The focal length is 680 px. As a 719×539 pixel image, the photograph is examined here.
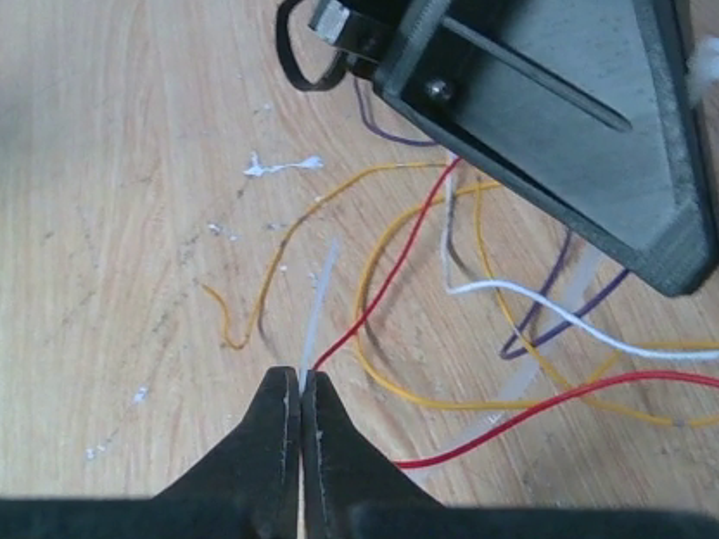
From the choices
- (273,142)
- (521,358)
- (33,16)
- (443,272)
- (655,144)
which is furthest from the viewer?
(33,16)

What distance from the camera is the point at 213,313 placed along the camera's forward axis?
270 mm

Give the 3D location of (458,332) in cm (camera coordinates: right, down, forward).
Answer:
(3.3, 2.1, 22.7)

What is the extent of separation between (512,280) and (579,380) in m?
0.04

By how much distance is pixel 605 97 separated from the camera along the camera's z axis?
151 mm

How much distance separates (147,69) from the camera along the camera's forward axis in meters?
0.40

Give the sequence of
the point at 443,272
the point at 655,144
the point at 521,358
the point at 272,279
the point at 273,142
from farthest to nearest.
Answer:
1. the point at 273,142
2. the point at 272,279
3. the point at 443,272
4. the point at 521,358
5. the point at 655,144

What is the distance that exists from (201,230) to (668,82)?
0.679 ft

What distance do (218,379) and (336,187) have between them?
93 millimetres

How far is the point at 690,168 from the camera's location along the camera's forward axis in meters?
0.14

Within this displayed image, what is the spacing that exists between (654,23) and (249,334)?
171 mm

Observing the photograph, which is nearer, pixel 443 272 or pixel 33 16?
pixel 443 272

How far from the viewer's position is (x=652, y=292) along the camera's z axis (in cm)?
21.1

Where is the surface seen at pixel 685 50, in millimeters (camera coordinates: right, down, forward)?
(68, -45, 147)

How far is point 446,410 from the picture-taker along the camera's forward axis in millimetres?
213

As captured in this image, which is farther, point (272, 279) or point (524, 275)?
point (272, 279)

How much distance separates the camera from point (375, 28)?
0.16 meters

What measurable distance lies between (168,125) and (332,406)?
0.907 feet

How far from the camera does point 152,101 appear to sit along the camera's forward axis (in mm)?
374

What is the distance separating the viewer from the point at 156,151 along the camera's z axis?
0.35 m

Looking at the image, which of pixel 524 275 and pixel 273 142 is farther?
pixel 273 142

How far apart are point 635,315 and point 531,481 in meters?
0.06

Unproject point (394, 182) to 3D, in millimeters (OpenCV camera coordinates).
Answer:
(14, -34, 274)
